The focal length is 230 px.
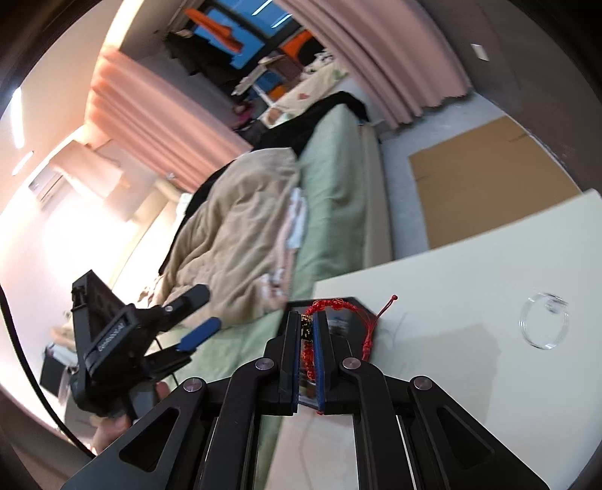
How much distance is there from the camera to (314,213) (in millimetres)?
529

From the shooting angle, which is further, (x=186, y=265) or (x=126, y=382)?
(x=186, y=265)

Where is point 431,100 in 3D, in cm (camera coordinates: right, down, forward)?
(81.2, -101.7, 105.6)

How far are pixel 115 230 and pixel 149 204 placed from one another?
481mm

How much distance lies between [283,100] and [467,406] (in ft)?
6.036

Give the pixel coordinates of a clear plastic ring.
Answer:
(543, 320)

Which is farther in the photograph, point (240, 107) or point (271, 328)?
point (240, 107)

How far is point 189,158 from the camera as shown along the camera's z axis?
182.3cm

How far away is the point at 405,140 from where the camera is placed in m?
1.215

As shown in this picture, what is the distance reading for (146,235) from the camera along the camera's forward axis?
186.5cm

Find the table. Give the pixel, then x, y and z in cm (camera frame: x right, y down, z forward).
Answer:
[451,282], at (15.5, 2.5, 20.9)

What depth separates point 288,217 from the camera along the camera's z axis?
54.0cm

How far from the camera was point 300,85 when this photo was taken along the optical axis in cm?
130.4

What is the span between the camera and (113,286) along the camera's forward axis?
149.6 cm

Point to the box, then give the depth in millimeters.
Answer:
[357,300], 224 millimeters

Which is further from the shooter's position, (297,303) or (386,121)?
(386,121)

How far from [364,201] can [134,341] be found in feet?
2.217

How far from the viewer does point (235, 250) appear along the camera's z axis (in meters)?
0.513

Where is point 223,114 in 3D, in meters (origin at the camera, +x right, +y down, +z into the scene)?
(-0.877, -1.571, 2.044)

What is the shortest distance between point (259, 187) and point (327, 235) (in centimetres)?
27.9

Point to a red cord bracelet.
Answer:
[332,303]
